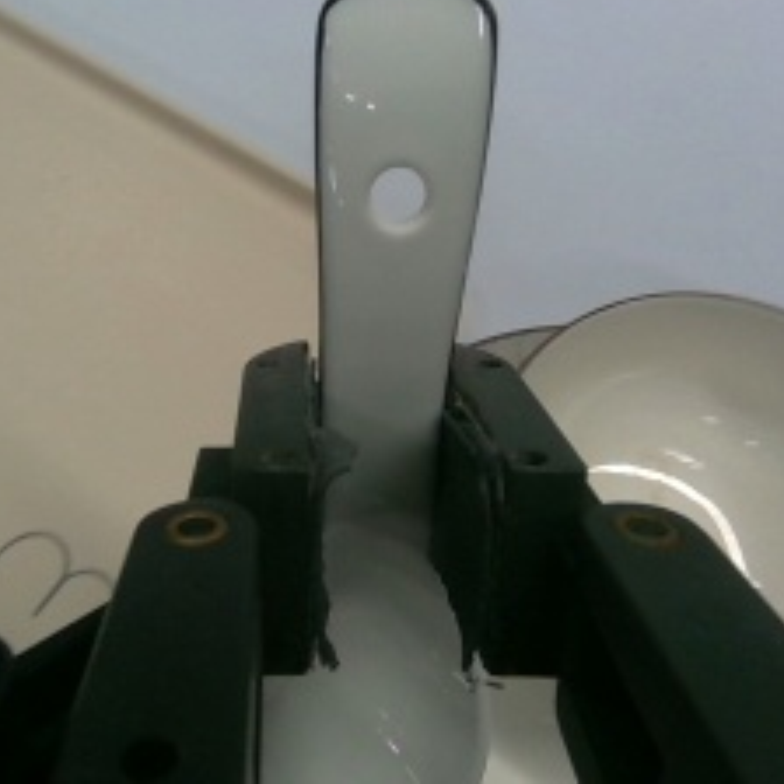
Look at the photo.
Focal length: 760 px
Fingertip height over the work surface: 15.4 cm
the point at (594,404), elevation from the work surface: 4.1 cm
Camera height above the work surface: 26.1 cm
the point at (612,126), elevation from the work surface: 0.0 cm
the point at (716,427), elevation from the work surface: 4.0 cm
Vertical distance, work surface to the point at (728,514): 3.0 cm
